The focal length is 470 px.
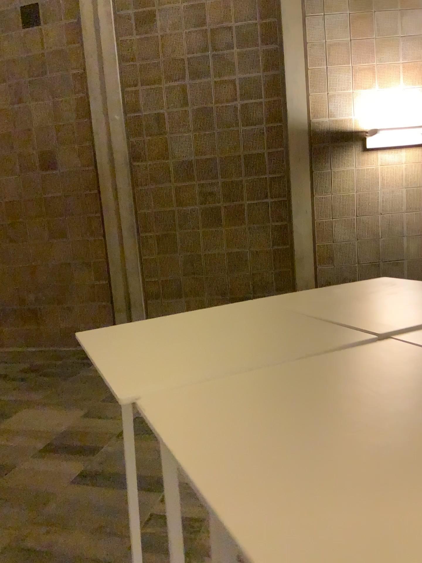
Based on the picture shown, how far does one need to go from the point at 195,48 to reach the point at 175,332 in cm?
431

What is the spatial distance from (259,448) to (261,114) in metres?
4.64

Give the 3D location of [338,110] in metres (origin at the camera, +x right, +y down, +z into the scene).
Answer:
(1.35, -1.73, 4.89)

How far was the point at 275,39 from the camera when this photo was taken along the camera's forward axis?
185 inches

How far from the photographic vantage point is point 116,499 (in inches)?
98.9

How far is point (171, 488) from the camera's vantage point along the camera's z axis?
1.17 metres

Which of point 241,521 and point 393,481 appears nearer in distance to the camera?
point 241,521

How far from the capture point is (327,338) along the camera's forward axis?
108 centimetres

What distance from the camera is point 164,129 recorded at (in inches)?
195

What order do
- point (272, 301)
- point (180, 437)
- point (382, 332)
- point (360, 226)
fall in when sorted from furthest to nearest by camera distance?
point (360, 226), point (272, 301), point (382, 332), point (180, 437)

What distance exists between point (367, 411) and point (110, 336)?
78cm

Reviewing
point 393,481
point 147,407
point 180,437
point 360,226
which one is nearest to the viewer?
point 393,481

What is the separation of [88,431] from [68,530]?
1080 millimetres

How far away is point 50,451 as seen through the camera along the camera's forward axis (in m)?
3.11

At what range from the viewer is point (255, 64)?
15.7ft

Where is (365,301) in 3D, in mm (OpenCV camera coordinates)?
(471, 79, 1422)

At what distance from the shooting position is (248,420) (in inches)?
28.0

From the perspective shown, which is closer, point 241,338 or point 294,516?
point 294,516

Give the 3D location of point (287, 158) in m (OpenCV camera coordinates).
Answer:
(0.81, -1.22, 4.86)

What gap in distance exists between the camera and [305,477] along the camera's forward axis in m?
0.55

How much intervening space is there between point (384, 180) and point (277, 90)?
57.9 inches

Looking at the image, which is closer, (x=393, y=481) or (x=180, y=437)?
(x=393, y=481)

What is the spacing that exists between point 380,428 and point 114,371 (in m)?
0.55
